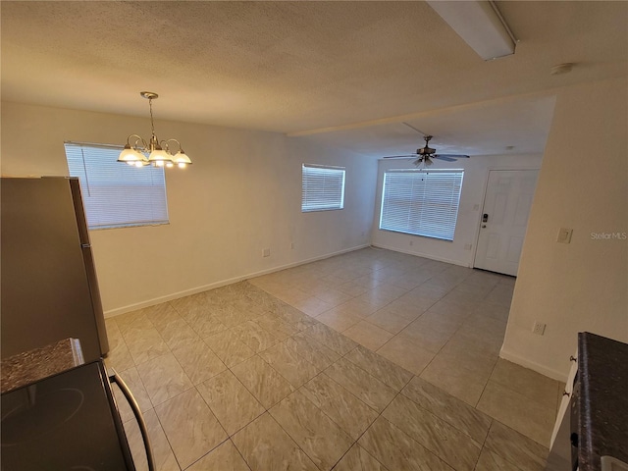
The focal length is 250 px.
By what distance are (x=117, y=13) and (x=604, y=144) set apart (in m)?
2.96

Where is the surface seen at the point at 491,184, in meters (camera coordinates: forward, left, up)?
(4.67, -3.26, 0.93)

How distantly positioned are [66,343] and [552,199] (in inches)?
125

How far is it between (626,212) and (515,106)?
3.57 ft

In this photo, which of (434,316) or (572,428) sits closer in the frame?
(572,428)

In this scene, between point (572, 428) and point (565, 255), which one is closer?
point (572, 428)

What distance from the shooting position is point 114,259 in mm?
2891

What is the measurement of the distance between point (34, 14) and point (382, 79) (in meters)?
1.80

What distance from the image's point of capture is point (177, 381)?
2.07 metres

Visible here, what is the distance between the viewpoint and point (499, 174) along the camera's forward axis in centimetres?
454

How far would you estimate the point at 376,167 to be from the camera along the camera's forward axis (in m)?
6.18

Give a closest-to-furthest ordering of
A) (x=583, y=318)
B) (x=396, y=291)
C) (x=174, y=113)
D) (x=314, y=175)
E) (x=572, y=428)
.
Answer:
(x=572, y=428) < (x=583, y=318) < (x=174, y=113) < (x=396, y=291) < (x=314, y=175)

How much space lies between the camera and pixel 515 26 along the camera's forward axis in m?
1.15

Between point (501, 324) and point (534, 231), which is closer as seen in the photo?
point (534, 231)

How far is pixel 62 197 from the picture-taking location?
6.39 ft

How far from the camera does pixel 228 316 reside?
3.03 meters

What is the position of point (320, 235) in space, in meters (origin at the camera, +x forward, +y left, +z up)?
(5.20, -0.13, 0.01)

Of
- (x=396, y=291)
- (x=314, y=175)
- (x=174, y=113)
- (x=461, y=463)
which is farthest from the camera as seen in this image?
(x=314, y=175)

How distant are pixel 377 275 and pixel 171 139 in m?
3.70

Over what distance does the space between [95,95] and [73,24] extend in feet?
3.99

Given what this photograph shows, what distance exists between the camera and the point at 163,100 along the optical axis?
2250 mm

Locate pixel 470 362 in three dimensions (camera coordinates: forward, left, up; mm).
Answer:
(2357, -1457, -1183)

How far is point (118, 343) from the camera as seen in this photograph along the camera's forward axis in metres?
2.49
